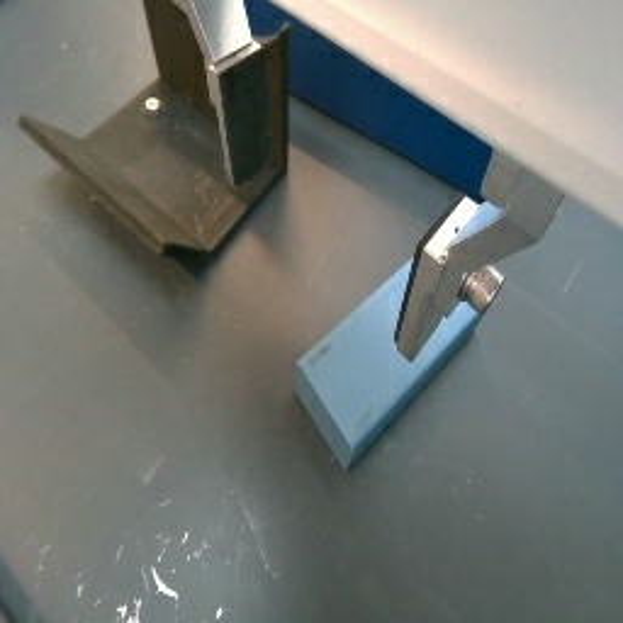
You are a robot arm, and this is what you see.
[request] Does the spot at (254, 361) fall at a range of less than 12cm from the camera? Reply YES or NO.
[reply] NO.
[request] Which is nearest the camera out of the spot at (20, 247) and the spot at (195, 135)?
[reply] The spot at (20, 247).
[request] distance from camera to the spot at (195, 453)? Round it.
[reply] Roughly 18cm.
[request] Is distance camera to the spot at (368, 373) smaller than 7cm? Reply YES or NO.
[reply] NO.
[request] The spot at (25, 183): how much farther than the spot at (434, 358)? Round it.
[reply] Roughly 7cm.
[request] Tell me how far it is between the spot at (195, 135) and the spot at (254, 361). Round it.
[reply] Roughly 14cm.
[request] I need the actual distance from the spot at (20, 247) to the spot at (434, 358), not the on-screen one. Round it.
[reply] Roughly 24cm.
